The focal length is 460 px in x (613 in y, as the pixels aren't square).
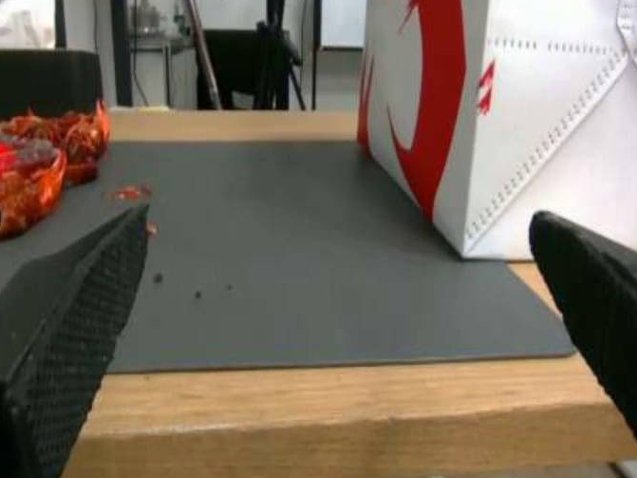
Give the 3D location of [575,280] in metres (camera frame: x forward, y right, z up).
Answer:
(0.104, 0.057, -0.007)

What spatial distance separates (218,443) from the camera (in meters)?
0.17

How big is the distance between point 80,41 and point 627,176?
110.5 centimetres

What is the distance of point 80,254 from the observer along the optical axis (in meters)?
0.09

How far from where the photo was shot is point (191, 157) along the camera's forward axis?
0.49 metres

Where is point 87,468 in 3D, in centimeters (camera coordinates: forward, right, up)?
(16.2, -8.2, -6.1)

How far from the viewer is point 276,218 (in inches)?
13.27

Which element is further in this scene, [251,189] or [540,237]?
[251,189]

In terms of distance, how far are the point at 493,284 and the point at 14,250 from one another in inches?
11.28

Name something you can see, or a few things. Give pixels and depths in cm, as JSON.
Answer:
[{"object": "bag", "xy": [583, 47], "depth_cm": 26.3}, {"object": "shells", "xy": [83, 139], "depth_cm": 42.9}]

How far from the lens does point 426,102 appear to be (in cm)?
31.7

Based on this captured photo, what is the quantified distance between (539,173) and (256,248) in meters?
0.17

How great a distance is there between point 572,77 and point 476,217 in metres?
0.08

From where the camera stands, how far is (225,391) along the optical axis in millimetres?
181

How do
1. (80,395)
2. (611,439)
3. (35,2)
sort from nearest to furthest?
(80,395) → (611,439) → (35,2)

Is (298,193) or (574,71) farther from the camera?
(298,193)

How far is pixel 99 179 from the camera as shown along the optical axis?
16.06 inches

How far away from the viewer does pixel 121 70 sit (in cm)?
133.2
